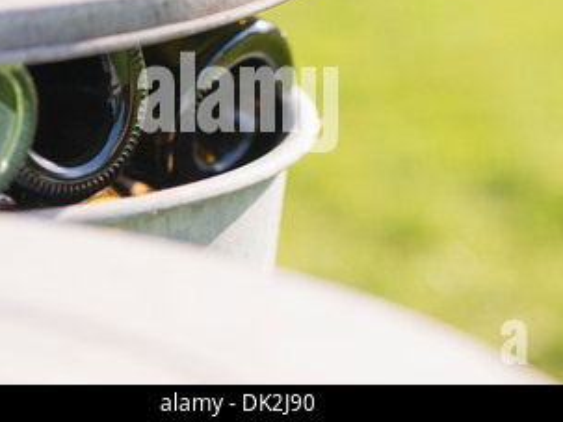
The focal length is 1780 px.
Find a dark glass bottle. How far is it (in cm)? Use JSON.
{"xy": [192, 97], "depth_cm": 77.7}
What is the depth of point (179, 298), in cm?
51.9
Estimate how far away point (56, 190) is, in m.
0.74
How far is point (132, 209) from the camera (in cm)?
71.2
